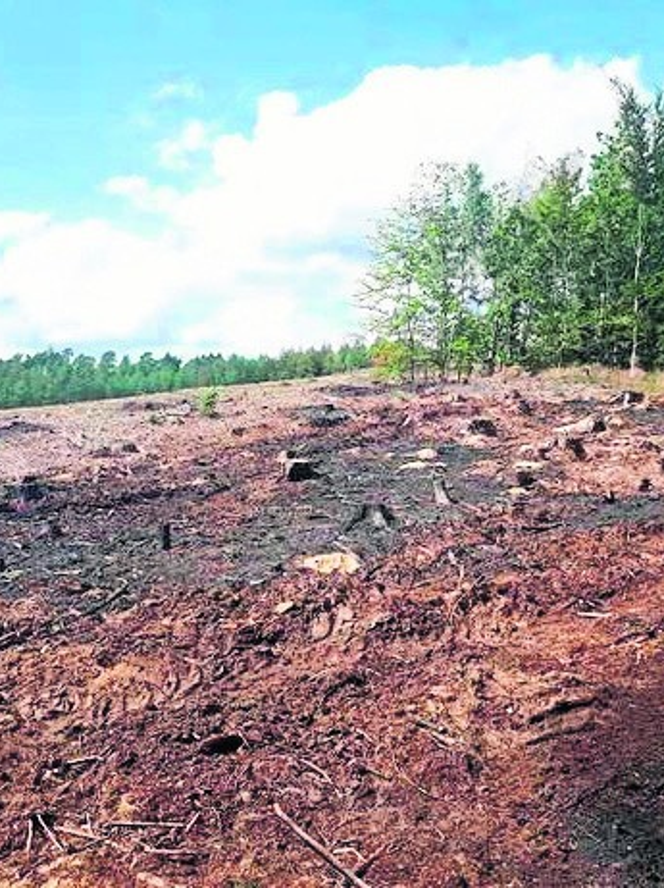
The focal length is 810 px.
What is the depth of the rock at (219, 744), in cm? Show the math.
Endpoints: (199, 746), (245, 742)
True size ~ 24.2 cm
Size in pixels = sqrt((245 - 199)**2 + (746 - 742)**2) = 46 px
Depth = focal length * true size / size in pixels = 810 * 24.2 / 46 = 426.1 cm
